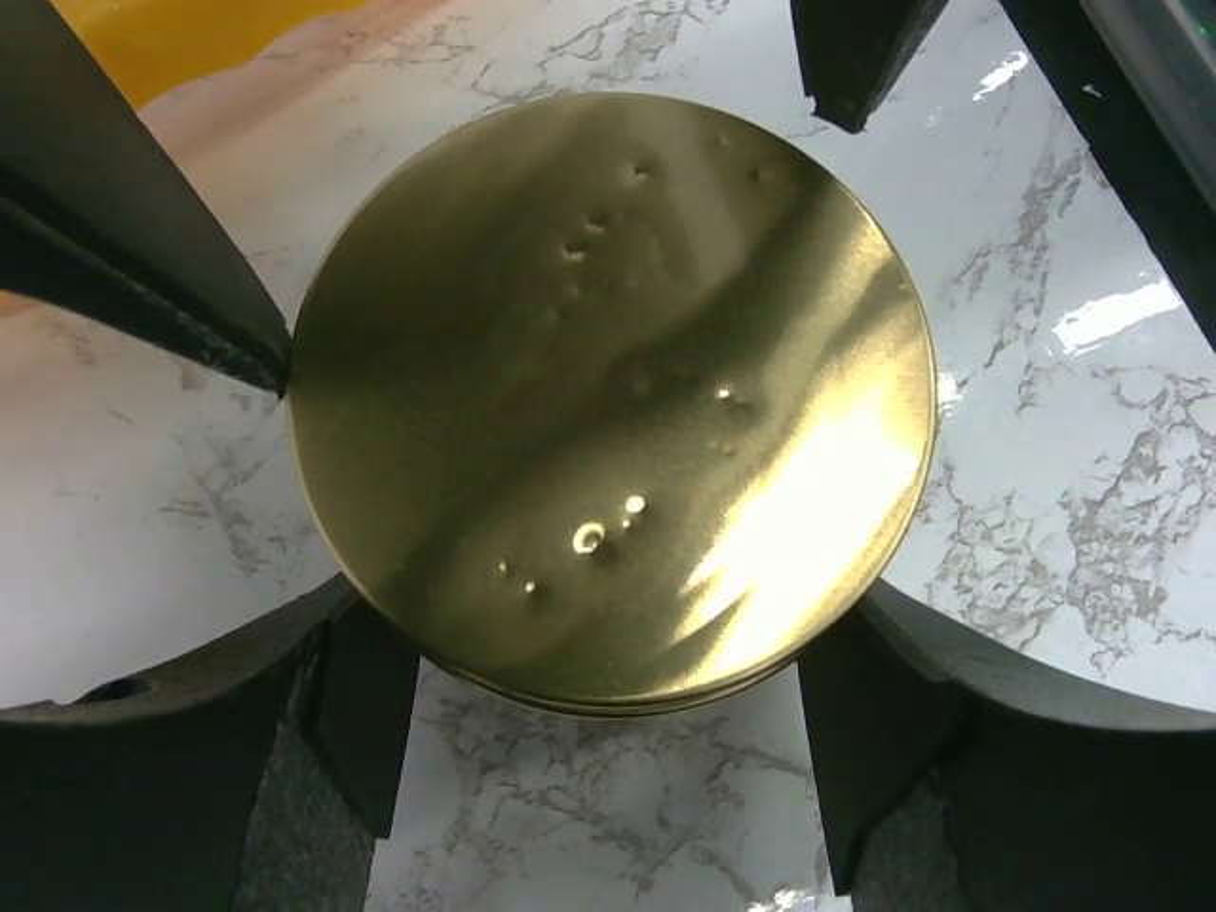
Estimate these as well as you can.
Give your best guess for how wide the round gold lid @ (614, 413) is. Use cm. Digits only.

8.1

